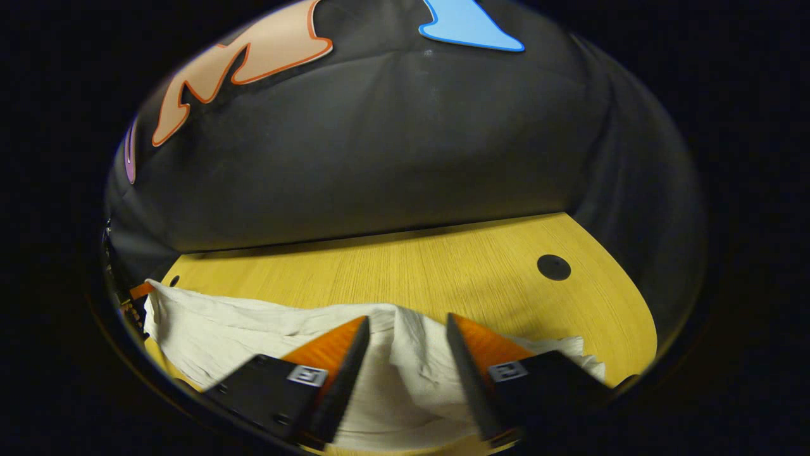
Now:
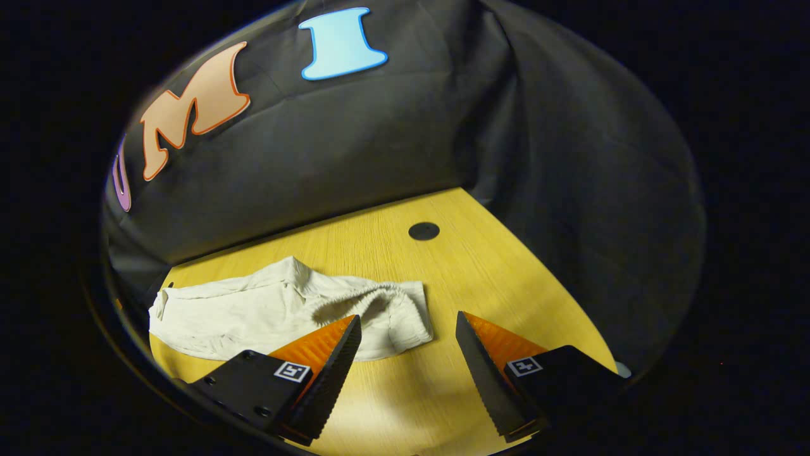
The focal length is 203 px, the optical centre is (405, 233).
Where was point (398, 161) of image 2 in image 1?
[526, 171]
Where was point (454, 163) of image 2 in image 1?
[574, 185]
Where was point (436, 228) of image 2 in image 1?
[566, 264]
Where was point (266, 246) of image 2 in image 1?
[318, 259]
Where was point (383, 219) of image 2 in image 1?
[496, 243]
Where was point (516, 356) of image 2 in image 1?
on the gripper
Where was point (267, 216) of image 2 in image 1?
[327, 218]
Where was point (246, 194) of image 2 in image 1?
[300, 180]
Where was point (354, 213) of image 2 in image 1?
[452, 228]
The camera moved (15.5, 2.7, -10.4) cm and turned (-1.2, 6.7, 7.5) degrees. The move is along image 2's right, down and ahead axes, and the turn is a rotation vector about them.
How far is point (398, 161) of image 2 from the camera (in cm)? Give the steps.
Match in image 1: (526, 171)
Lens distortion: too large to triangulate
Depth by eye ≈ 38.2 cm
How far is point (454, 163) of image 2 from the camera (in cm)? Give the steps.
Match in image 1: (574, 185)
Lens distortion: too large to triangulate
Depth by eye ≈ 41.7 cm
